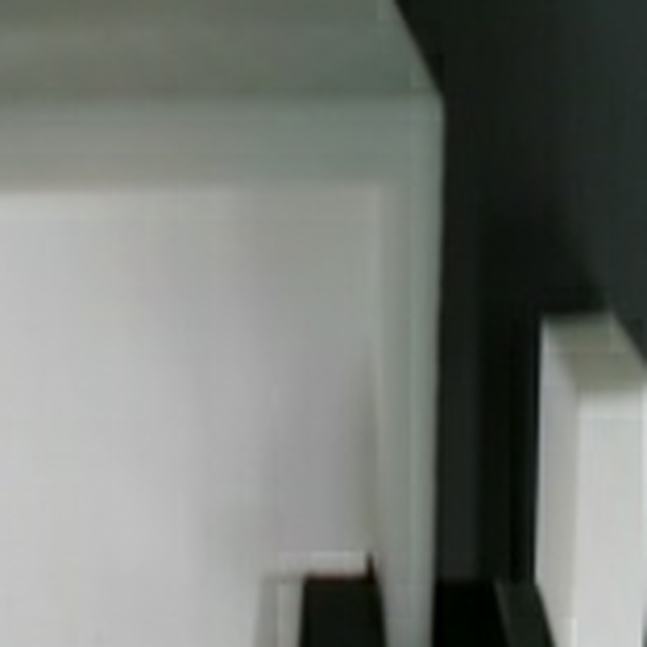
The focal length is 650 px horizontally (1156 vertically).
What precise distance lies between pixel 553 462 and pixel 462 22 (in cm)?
7.5

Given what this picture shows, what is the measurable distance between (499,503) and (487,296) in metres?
0.04

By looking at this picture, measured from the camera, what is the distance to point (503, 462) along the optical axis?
0.659 ft

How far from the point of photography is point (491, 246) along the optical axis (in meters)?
0.19

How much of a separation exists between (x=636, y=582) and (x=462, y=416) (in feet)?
0.17

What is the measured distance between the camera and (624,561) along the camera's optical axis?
17.4 centimetres

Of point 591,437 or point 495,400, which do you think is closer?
point 591,437

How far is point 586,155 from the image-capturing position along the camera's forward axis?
0.18 metres

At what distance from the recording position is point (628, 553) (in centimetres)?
17.4

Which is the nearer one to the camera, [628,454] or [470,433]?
[628,454]

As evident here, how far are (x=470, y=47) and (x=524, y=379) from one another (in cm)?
5.9

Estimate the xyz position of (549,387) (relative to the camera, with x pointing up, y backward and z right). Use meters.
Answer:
(-0.010, -0.188, 0.066)

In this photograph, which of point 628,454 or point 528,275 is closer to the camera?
point 628,454

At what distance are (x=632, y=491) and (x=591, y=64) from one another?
0.07 meters

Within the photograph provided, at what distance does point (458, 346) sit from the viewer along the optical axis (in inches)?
7.65

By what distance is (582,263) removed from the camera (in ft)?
0.62

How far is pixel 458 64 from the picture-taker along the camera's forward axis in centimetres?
17.8

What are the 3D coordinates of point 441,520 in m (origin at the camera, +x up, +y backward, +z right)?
(-0.035, -0.206, 0.037)

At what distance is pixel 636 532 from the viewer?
17.3 cm

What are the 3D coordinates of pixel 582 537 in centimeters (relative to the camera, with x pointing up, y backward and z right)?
(-3.2, -17.2, 6.9)

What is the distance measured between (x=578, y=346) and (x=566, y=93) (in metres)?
0.04
